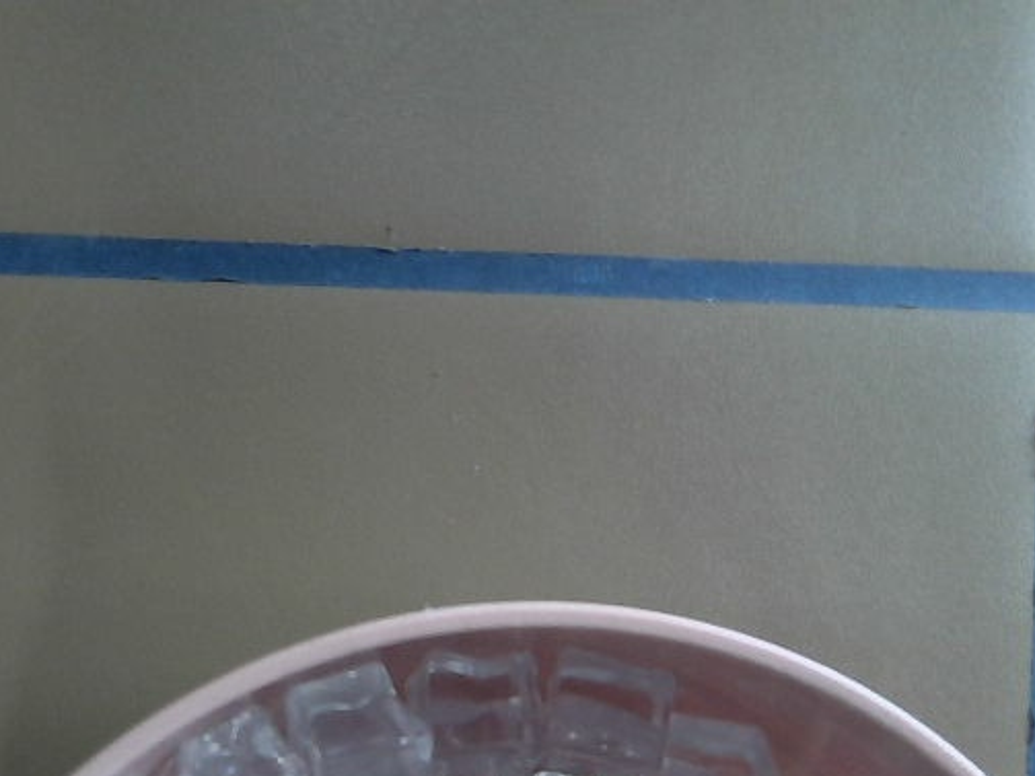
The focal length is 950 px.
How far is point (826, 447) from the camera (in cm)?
24.1
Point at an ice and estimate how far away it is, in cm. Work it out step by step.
Location: (476, 704)
Edges: (430, 723), (534, 726)
Apparent size = sqrt((534 - 430)**2 + (726 - 723)**2) = 104 px
Actual size ~ 2.1 cm
Depth = focal length * actual size / apparent size = 950 * 2.1 / 104 = 19.2 cm
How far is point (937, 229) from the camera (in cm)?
24.1
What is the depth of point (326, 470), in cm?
23.5
